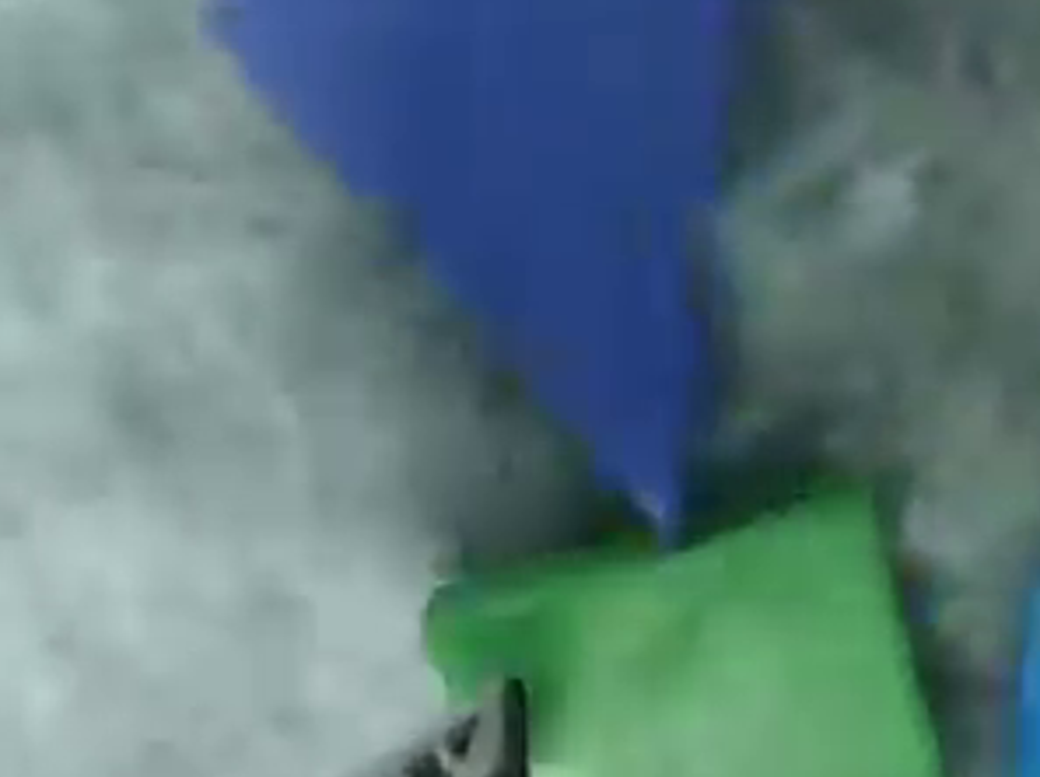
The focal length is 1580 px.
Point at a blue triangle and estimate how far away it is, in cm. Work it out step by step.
Position in the image: (495, 22)
Opposite edges: (228, 43), (727, 114)
Size in pixels = √((727 − 228)² + (114 − 43)²) = 504 px
Physical size ≈ 3.3 cm
Distance = focal length × physical size / size in pixels = 1580 × 3.3 / 504 = 10.3 cm
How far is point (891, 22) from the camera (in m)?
0.110
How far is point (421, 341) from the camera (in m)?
0.119
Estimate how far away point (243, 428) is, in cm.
12.2
